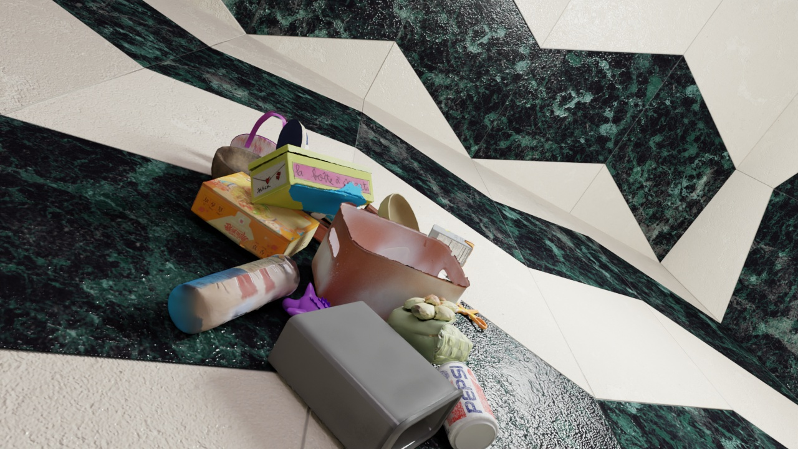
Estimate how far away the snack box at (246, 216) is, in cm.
109.4
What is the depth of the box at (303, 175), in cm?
109.9
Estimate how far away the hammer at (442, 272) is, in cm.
138.6
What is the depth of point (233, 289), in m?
0.84
